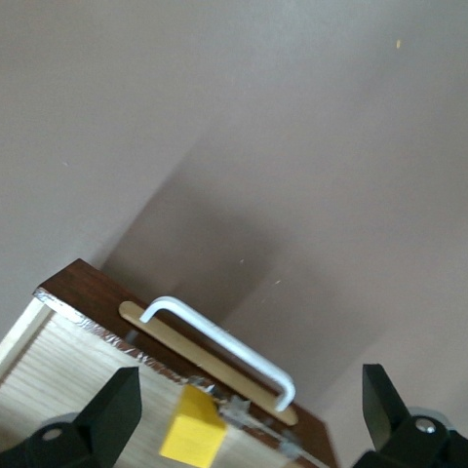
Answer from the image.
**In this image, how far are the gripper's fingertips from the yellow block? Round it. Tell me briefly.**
23 cm, roughly.

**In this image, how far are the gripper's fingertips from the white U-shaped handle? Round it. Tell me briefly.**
19 cm, roughly.

